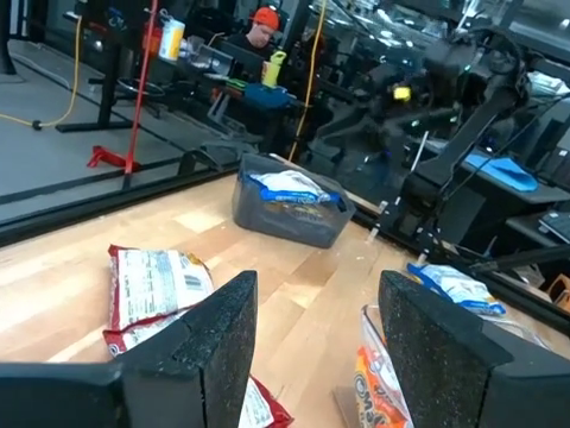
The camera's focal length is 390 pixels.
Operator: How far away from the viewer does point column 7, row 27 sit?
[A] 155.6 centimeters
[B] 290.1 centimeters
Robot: B
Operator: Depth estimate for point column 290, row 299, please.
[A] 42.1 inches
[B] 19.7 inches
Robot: B
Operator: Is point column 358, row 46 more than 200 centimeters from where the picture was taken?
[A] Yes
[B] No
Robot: A
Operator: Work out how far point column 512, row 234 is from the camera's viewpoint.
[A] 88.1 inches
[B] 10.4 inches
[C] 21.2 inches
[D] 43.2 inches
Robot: D
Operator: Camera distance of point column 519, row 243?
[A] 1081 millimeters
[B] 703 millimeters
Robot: A
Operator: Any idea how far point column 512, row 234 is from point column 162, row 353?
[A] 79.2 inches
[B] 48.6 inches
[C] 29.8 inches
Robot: B
